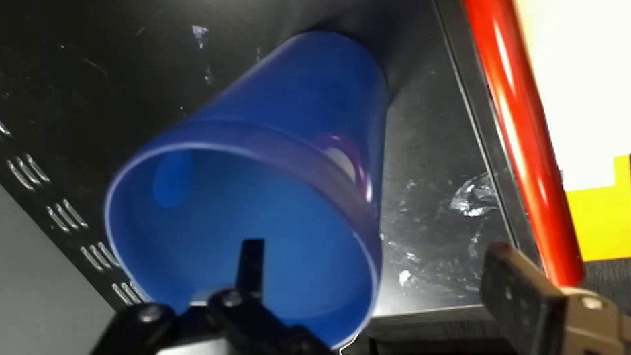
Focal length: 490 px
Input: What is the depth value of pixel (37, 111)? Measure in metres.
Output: 0.299 m.
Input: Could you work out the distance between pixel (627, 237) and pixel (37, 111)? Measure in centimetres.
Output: About 168.2 cm, straight-line.
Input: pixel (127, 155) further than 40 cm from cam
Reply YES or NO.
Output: NO
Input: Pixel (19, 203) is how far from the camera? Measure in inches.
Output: Somewhere near 14.1 in.
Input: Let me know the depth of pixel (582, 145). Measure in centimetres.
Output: Maybe 83.6 cm.
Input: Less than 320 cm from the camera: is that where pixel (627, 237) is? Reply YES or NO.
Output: YES
